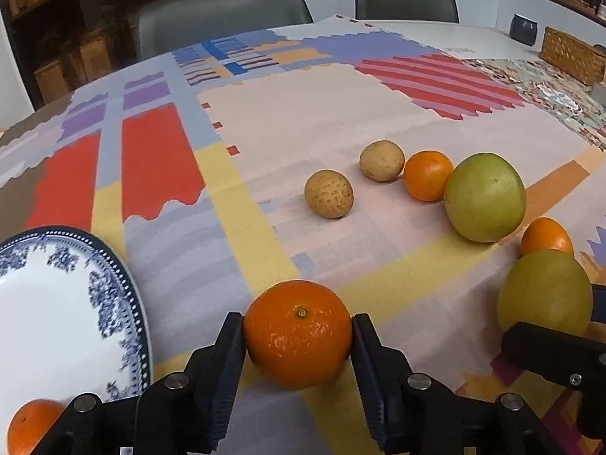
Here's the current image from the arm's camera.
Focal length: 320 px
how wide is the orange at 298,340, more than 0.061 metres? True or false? False
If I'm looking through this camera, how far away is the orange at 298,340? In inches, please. Estimated at 3.9 inches.
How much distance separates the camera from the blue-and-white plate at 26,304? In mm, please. 140 millimetres from the camera.
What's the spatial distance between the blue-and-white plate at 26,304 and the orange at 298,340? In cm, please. ~17.2 centimetres
